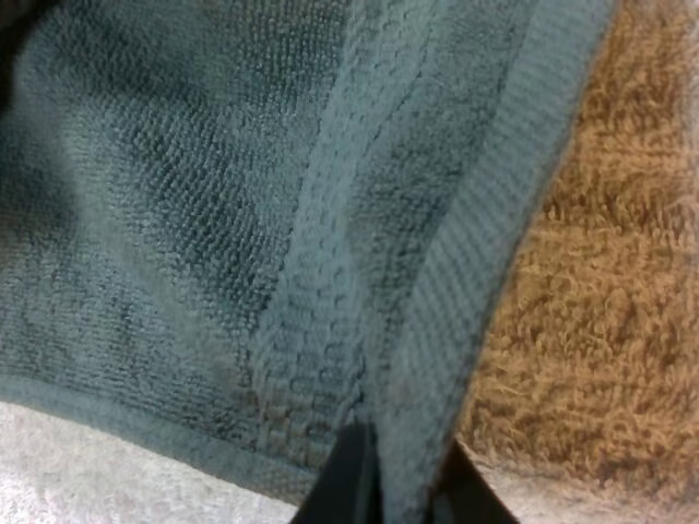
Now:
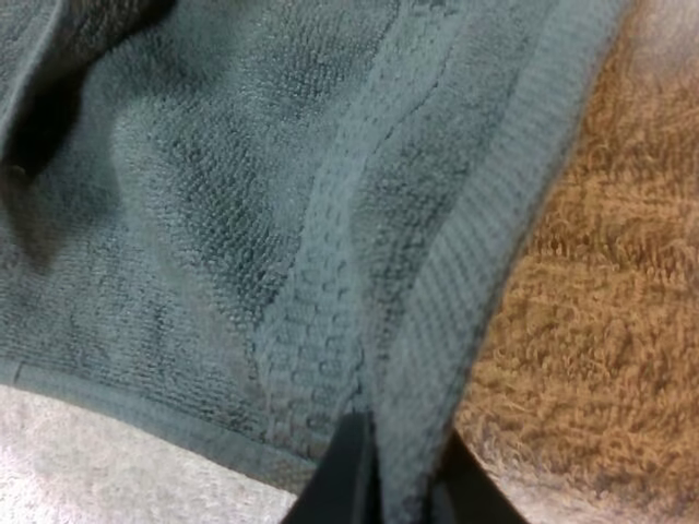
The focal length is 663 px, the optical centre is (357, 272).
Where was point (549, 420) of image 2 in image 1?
[546, 404]
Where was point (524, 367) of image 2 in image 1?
[516, 346]
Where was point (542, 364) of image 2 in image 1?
[535, 341]
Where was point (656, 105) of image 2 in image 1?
[659, 40]
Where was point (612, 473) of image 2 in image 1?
[616, 458]
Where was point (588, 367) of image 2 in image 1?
[587, 343]
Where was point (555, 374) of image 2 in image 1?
[550, 353]
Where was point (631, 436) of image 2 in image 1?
[637, 417]
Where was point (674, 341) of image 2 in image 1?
[683, 310]
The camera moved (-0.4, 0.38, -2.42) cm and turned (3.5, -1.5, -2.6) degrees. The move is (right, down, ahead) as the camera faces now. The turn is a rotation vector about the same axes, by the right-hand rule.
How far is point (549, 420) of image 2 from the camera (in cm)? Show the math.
In image 1: (546, 404)
Lens distortion: small
With the camera's turn undone = (546, 404) rotated by (-3.5, 1.5, 2.6) degrees = (561, 457)
Parallax in y = 457 − 420 = 37 px
Pixels from centre = 457 − 272 = 185 px
Depth = (focal length × move down − pixels from centre × move ahead) / parallax = (663 × 0.38 − 185 × (-2.42)) / 37 = (251.94 − (-447.7)) / 37 = 699.64 / 37 = 18.9 cm
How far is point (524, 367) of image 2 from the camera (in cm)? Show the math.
In image 1: (516, 346)
Lens distortion: small
With the camera's turn undone = (516, 346) rotated by (-3.5, 1.5, 2.6) degrees = (532, 396)
Parallax in y = 396 − 367 = 29 px
Pixels from centre = 396 − 272 = 124 px
Depth = (focal length × move down − pixels from centre × move ahead) / parallax = (663 × 0.38 − 124 × (-2.42)) / 29 = (251.94 − (-300.08)) / 29 = 552.02 / 29 = 19.0 cm
